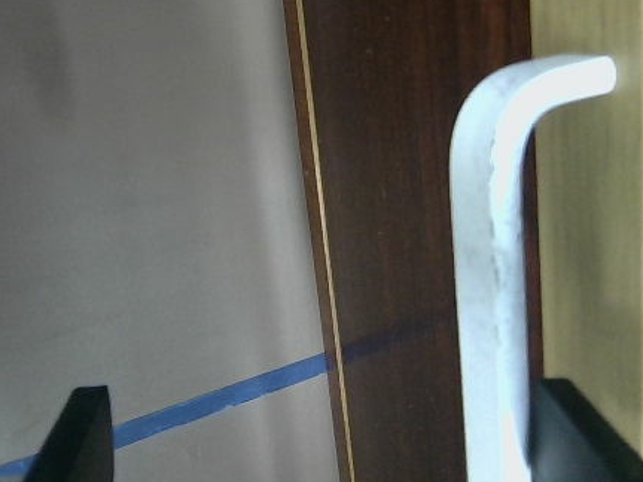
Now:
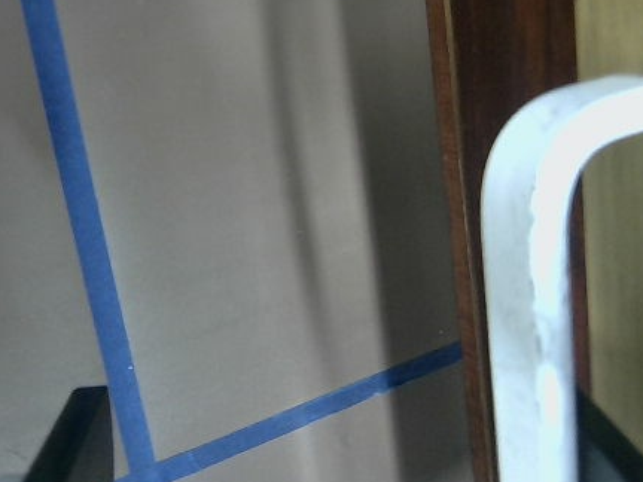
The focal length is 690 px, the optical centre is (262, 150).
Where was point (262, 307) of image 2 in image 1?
[104, 316]
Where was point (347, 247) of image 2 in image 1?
[197, 259]
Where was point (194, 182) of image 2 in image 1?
[29, 189]
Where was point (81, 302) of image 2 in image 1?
out of view
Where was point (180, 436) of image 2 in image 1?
[14, 445]
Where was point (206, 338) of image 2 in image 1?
[42, 346]
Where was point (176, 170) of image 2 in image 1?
[9, 176]
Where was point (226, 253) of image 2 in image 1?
[65, 262]
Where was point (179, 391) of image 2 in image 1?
[12, 400]
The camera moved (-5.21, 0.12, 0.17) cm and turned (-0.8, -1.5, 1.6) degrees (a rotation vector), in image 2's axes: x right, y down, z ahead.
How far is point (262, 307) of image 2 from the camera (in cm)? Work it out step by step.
Match in image 1: (104, 316)
Lens distortion: small
Without the rotation = (104, 316) rotated by (0.8, 1.5, -1.6) degrees = (128, 309)
Parallax in x = 128 - 262 = -134 px
Pixels from centre = 128 - 262 = -134 px
Depth = (focal length · move right - pixels from centre · move ahead) / parallax = (690 · (-5.21) - (-134) · 0.17) / (-134) = (-3594.9 - (-22.78)) / (-134) = -3572.12 / (-134) = 26.7 cm
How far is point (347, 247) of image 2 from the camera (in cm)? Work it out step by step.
Match in image 1: (197, 259)
Lens distortion: small
Without the rotation = (197, 259) rotated by (0.8, 1.5, -1.6) degrees = (218, 250)
Parallax in x = 218 - 347 = -129 px
Pixels from centre = 218 - 262 = -44 px
Depth = (focal length · move right - pixels from centre · move ahead) / parallax = (690 · (-5.21) - (-44) · 0.17) / (-129) = (-3594.9 - (-7.48)) / (-129) = -3587.42 / (-129) = 27.8 cm
